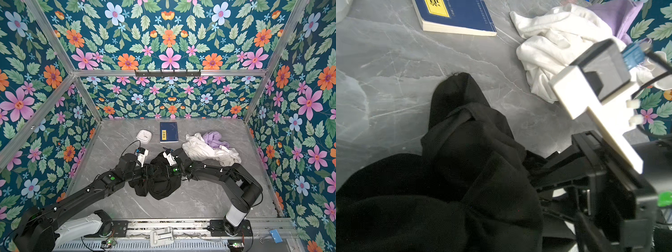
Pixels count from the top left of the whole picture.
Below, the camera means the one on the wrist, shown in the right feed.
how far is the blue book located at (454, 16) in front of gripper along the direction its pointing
25.2 cm along the approach axis.

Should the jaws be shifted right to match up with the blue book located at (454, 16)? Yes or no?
No

